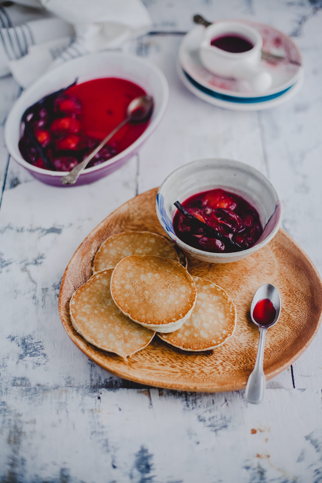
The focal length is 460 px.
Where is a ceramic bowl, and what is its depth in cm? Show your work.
Position in the image: (87, 74)
Edges: (8, 149), (158, 68)
Size in the image = √((158 − 8)² + (149 − 68)²) = 170 px
Actual size ≈ 24.0 cm
Depth = focal length × actual size ÷ size in the image = 460 × 24.0 ÷ 170 = 64.9 cm
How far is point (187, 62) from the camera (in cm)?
68.2
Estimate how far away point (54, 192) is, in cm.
61.6
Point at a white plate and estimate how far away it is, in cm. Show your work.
Position in the image: (238, 104)
Edges: (182, 83), (289, 98)
Size in the image = √((289 − 182)² + (98 − 83)²) = 108 px
Actual size ≈ 15.7 cm
Depth = focal length × actual size ÷ size in the image = 460 × 15.7 ÷ 108 = 66.9 cm
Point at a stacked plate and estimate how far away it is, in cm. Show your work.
Position in the image: (240, 88)
Edges: (178, 73), (303, 72)
Size in the image = √((303 − 178)² + (73 − 72)²) = 125 px
Actual size ≈ 18.4 cm
Depth = focal length × actual size ÷ size in the image = 460 × 18.4 ÷ 125 = 67.7 cm
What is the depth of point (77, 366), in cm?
50.7
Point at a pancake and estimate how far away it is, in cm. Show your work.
Position in the image: (105, 319)
Edges: (79, 288), (134, 352)
Size in the image = √((134 − 79)² + (352 − 288)²) = 84 px
Actual size ≈ 9.1 cm
Depth = focal length × actual size ÷ size in the image = 460 × 9.1 ÷ 84 = 49.8 cm
